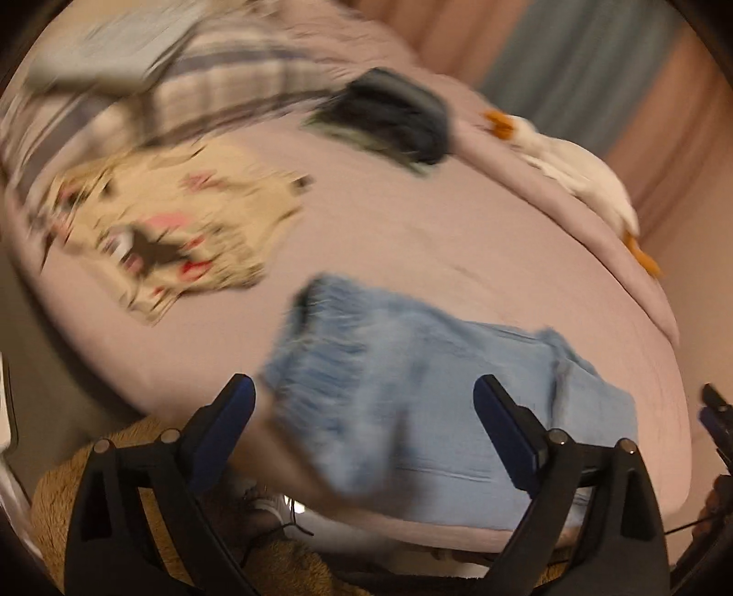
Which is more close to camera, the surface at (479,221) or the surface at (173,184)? The surface at (173,184).
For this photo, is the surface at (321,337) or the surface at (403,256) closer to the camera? The surface at (321,337).
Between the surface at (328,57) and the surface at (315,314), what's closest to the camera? The surface at (315,314).
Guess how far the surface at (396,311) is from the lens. About 19.5 cm.
